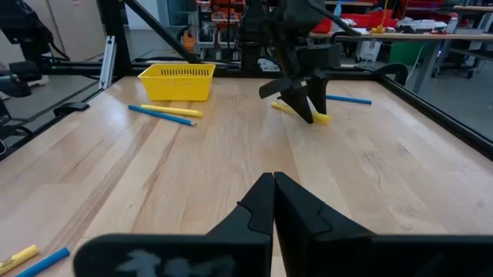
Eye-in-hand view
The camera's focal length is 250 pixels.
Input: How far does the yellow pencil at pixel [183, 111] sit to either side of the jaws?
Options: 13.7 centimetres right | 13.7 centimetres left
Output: 13.7 centimetres left
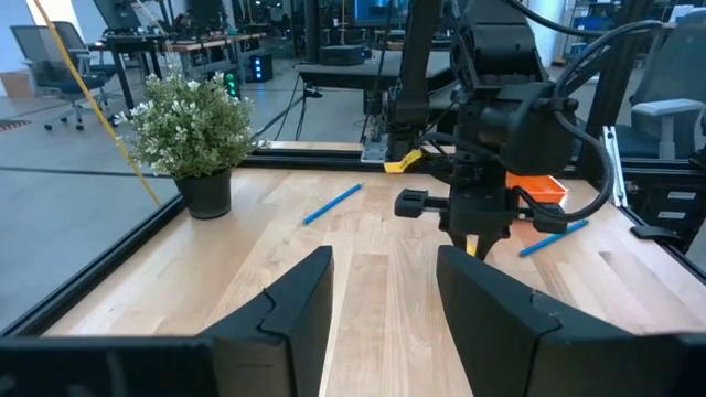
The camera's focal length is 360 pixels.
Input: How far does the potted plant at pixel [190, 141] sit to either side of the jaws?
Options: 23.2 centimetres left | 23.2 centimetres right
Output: 23.2 centimetres left
